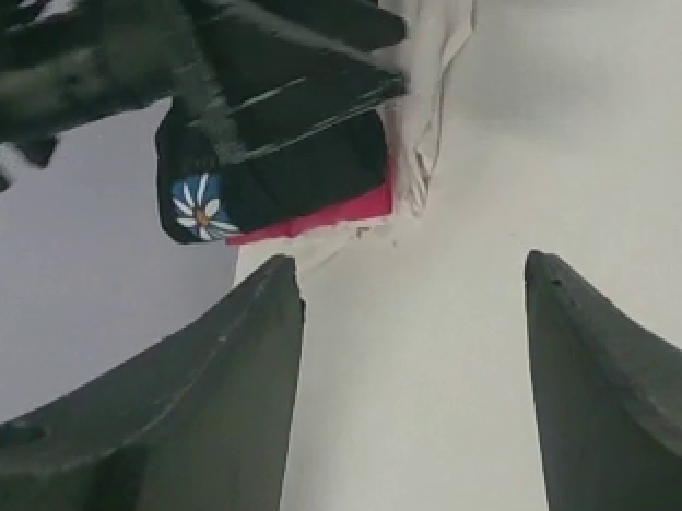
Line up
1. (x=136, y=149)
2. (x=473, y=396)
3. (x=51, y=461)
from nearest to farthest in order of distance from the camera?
1. (x=51, y=461)
2. (x=473, y=396)
3. (x=136, y=149)

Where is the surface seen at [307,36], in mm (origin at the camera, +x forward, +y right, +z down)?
(366, -14, -95)

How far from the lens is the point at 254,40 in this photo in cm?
36.1

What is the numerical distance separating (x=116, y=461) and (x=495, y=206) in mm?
497

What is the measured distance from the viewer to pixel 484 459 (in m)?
0.540

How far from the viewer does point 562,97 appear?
0.498m

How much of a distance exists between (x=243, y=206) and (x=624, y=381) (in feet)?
1.925

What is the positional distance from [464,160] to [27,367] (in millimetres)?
551

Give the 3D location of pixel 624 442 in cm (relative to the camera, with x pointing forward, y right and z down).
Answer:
(7.9, 2.7, 1.7)

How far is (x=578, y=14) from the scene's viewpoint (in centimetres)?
49.0

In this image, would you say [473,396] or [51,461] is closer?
[51,461]

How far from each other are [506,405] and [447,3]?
278mm

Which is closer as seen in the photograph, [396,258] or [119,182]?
[396,258]

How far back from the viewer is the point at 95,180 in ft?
2.948

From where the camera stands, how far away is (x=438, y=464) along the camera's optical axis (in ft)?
1.906

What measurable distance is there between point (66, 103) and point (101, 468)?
0.377 meters

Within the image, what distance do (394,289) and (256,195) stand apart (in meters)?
0.124

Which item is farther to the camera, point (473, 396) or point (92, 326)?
point (92, 326)

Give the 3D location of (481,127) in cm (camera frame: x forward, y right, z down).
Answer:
(56.5, 9.5, -8.6)

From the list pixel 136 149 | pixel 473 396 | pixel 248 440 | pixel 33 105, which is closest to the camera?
pixel 248 440

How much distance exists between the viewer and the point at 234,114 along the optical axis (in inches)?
14.64

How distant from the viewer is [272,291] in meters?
0.125

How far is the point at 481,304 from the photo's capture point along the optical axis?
0.552 m
